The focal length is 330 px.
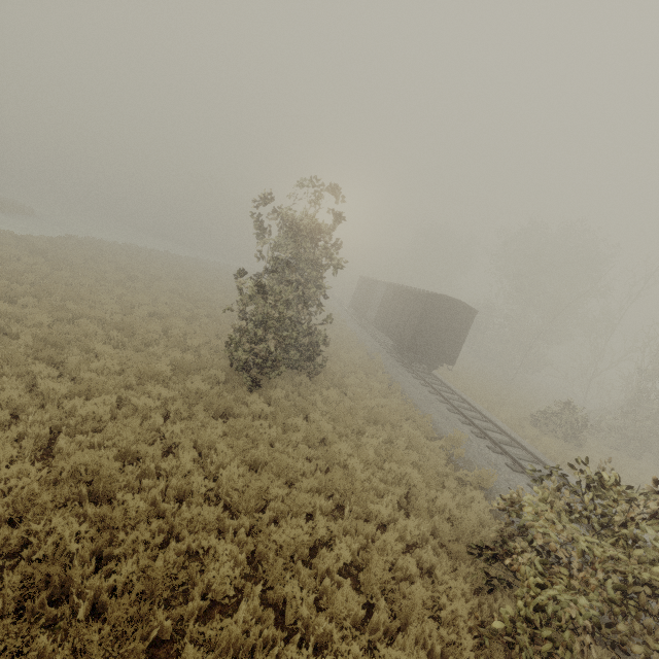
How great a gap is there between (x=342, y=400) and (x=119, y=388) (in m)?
7.43

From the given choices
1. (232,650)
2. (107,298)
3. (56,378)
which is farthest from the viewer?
(107,298)

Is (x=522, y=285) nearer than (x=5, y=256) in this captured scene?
No

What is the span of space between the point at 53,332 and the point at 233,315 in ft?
37.0

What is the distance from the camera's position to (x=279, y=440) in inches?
336

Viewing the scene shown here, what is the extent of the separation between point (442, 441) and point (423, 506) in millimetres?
3825

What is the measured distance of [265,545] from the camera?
17.7 feet

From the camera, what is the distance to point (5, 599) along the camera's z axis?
363cm

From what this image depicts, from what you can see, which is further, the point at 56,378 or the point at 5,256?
the point at 5,256

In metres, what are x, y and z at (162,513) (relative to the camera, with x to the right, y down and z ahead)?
(-2.81, 3.09, 5.54)

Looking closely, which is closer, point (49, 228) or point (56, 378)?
point (56, 378)

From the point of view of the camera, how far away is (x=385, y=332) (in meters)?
23.9

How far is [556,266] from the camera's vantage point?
34.2m

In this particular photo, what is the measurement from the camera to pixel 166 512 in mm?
5543

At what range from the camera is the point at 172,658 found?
3.83 m

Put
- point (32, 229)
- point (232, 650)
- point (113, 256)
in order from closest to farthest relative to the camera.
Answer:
1. point (232, 650)
2. point (113, 256)
3. point (32, 229)

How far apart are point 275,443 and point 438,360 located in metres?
14.4

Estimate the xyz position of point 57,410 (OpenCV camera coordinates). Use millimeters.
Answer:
(-5557, 1649, 6723)

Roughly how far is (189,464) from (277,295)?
5.60m

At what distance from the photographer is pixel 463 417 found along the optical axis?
14.3 m
